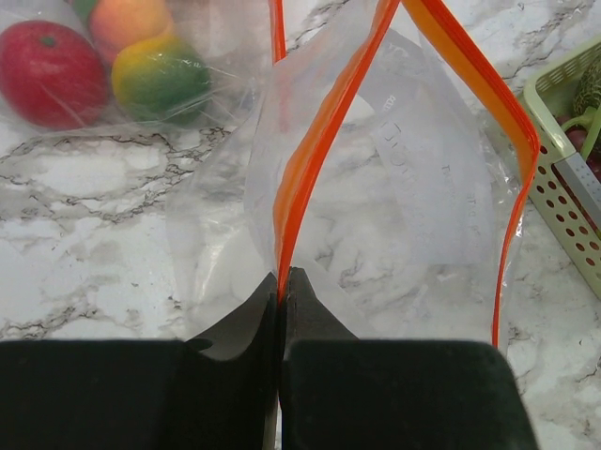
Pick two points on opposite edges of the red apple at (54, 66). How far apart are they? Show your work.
True size: about 7.8 cm
Edge pixels: (54, 23), (54, 128)
Size in the image = 128 - 23 = 105 px
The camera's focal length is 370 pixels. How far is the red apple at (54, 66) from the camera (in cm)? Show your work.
Distance = focal length * true size / size in the image = 370 * 7.8 / 105 = 27.5 cm
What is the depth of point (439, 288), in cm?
32.4
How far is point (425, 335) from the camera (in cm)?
31.8
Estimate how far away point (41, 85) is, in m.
0.271
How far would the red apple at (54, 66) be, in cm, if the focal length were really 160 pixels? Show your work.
Distance = focal length * true size / size in the image = 160 * 7.8 / 105 = 11.9 cm
